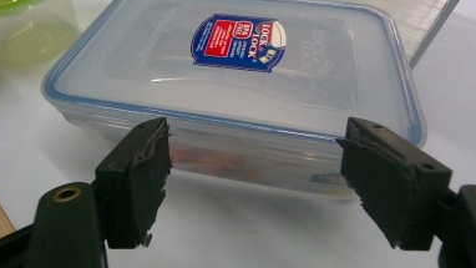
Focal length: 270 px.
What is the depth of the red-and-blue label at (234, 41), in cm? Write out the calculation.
True span ≈ 5.4 cm
Opposite edges: (193, 37), (284, 47)
Span in the image = √((284 - 193)² + (47 - 37)²) = 92 px
Distance from the camera = focal length · true span / span in the image = 270 · 5.4 / 92 = 15.8 cm
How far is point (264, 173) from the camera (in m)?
0.16
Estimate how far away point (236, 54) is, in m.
0.15
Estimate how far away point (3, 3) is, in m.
0.21
